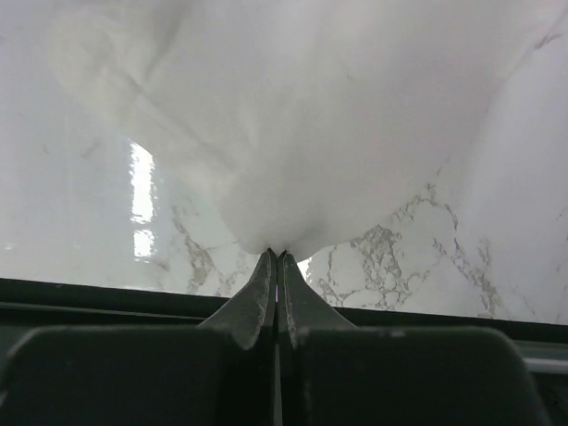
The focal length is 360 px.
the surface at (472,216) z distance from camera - 0.203 m.
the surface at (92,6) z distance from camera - 0.162 m.
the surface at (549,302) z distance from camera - 0.223 m.
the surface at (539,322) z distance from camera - 0.227 m.
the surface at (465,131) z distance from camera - 0.188 m.
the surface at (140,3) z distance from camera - 0.163 m.
